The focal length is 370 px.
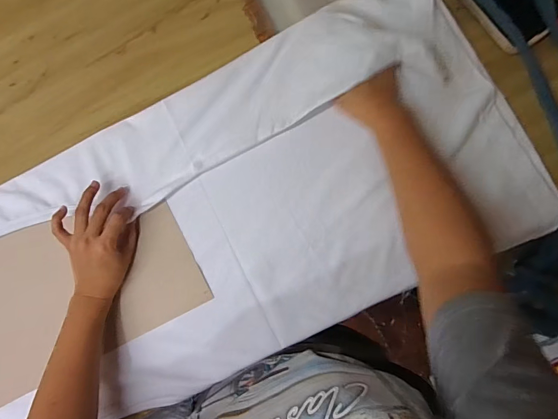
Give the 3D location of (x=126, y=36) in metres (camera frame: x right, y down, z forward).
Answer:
(-0.200, -0.223, 0.491)

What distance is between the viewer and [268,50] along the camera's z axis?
1.554 feet

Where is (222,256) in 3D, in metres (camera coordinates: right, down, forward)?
(-0.071, 0.058, 0.450)

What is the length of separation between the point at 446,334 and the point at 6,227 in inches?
20.07

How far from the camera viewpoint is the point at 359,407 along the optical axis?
23.5 centimetres

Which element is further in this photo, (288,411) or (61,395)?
(61,395)

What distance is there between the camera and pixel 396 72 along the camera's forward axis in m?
0.460

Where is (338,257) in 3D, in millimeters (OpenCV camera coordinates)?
(69, 59, 453)

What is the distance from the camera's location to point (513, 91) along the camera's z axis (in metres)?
0.484

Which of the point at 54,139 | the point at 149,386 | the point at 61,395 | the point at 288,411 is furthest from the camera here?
the point at 54,139

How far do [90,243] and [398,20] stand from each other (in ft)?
1.458

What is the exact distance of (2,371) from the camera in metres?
0.433

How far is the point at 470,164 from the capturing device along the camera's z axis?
468 mm

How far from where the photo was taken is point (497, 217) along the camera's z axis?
45.9cm

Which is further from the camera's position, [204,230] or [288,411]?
[204,230]

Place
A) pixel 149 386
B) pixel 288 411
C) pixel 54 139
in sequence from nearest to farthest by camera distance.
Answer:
1. pixel 288 411
2. pixel 149 386
3. pixel 54 139

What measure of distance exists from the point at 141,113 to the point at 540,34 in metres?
0.473

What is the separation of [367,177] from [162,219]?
0.252 m

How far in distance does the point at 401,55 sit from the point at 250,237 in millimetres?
268

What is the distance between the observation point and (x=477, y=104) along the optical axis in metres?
0.465

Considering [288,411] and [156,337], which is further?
[156,337]

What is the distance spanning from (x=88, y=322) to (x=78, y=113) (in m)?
0.273

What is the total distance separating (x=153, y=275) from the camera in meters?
0.441
